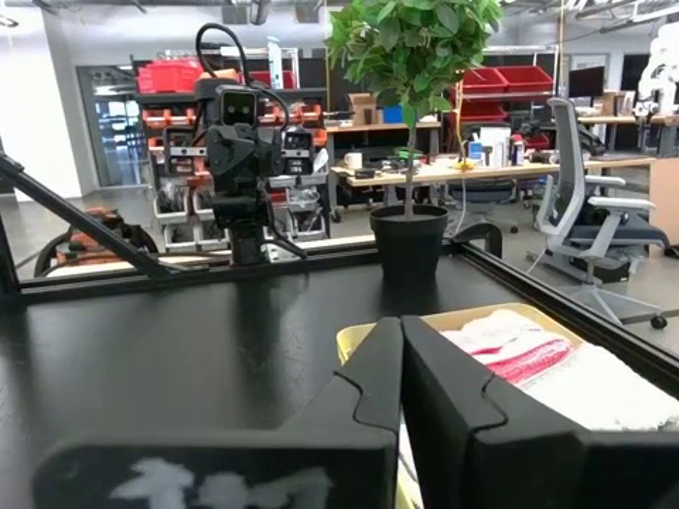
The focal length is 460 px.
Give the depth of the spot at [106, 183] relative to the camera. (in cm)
491

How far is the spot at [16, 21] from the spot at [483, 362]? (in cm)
585

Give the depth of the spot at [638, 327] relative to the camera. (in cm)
210

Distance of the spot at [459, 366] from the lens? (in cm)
8

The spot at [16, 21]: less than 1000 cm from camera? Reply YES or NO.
YES

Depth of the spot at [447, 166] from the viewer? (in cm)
230

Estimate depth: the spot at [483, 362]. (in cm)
35

